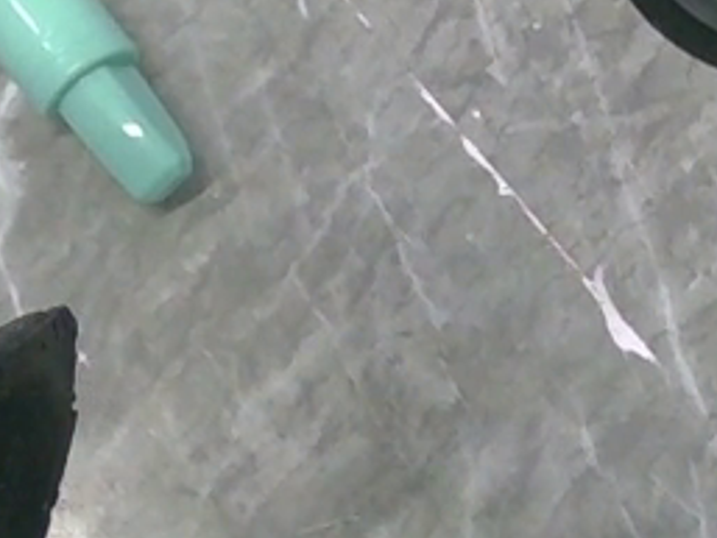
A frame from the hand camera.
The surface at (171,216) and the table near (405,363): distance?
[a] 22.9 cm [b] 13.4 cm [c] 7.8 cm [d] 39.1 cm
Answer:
c
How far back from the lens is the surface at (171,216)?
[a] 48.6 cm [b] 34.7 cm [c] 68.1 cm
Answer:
b
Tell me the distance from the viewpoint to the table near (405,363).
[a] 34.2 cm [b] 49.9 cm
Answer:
a
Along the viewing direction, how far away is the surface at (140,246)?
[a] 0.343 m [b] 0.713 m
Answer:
a
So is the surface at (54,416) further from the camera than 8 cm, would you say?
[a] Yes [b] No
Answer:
a
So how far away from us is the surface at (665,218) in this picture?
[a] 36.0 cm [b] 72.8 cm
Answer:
a
